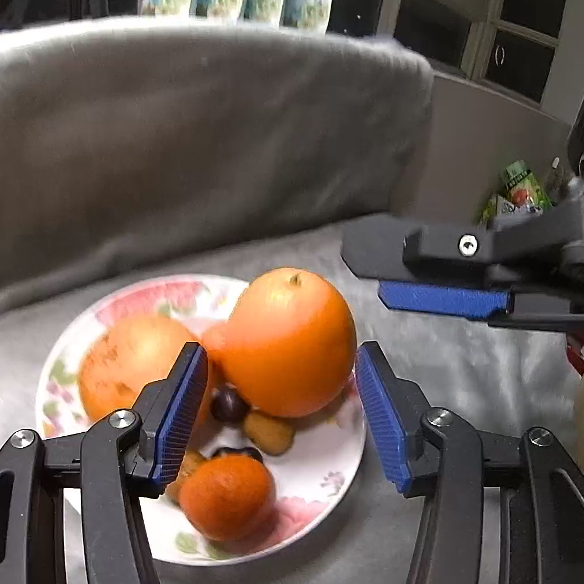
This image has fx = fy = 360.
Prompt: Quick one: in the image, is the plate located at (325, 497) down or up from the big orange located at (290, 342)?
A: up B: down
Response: B

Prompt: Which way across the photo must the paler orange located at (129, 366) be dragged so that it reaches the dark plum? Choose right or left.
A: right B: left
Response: A

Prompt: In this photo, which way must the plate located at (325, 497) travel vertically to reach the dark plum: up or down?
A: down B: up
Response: B

